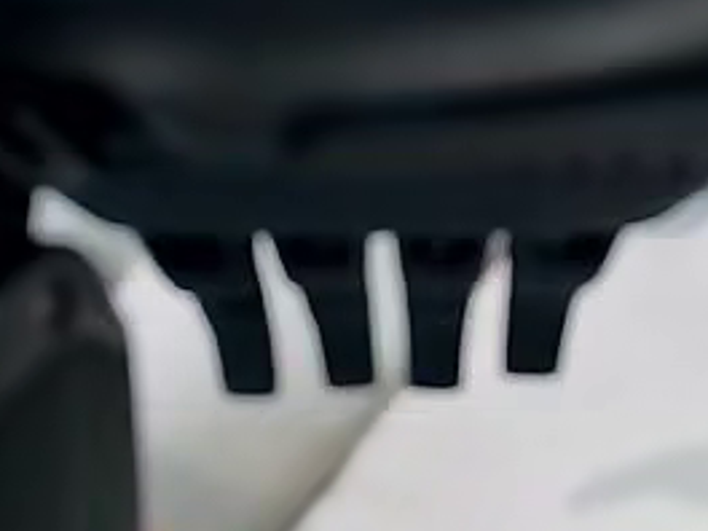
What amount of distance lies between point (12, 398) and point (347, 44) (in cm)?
4.1

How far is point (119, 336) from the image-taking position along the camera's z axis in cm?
8.4

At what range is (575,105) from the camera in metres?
0.06

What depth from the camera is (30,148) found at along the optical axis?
0.07 metres

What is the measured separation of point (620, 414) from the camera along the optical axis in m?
0.35

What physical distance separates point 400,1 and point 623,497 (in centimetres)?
30.8

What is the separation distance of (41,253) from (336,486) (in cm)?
40.4

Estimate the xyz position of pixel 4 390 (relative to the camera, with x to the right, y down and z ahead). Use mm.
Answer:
(-29, 11, 69)

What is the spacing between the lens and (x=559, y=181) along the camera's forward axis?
70 mm

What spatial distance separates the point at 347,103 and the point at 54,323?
0.03 m

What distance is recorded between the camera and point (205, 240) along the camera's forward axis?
0.298 ft

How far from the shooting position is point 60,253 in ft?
0.25

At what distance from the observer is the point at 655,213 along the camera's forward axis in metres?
0.08

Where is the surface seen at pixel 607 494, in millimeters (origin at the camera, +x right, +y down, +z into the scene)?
(108, 97, 326)

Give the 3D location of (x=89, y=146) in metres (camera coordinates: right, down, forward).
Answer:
(-0.019, -0.008, 0.065)

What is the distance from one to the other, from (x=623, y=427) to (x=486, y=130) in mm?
314

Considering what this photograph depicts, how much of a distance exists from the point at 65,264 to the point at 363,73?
35 mm

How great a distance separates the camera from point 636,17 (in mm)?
56
